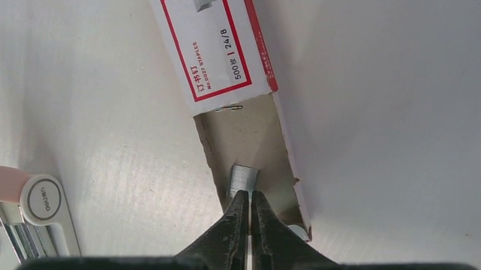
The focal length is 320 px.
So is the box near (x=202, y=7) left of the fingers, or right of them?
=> Left
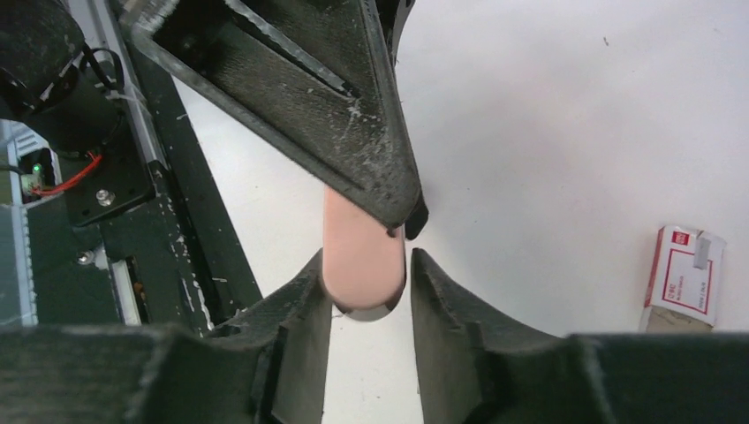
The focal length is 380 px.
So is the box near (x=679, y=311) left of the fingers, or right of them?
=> Right
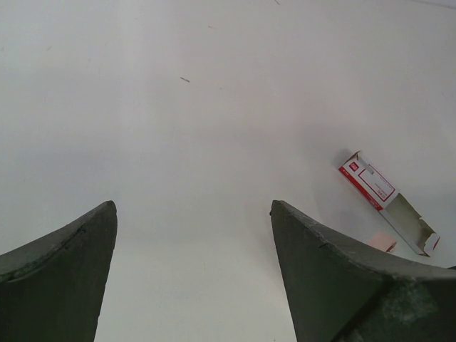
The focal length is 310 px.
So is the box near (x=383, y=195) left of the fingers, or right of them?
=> Right
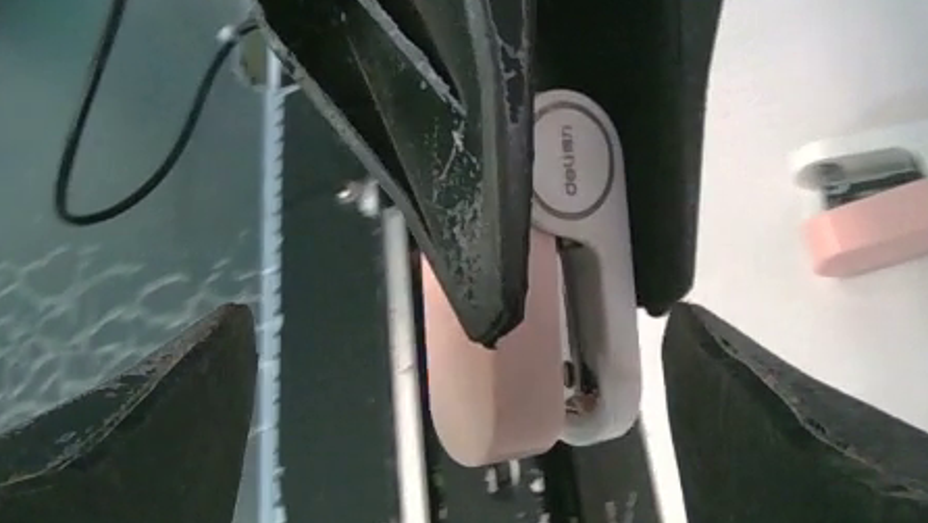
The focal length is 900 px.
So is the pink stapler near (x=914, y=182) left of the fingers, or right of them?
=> Right
